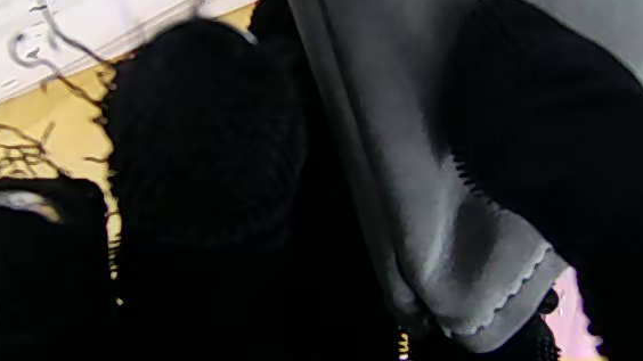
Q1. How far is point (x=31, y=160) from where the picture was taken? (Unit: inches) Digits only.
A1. 20.7

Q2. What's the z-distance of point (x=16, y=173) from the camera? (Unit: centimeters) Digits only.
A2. 52.0

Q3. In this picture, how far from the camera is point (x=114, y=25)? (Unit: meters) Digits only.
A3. 0.479

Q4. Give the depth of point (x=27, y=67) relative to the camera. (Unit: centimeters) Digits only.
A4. 46.1

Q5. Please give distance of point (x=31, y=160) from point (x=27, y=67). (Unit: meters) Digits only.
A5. 0.097

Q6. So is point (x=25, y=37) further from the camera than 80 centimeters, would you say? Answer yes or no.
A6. No

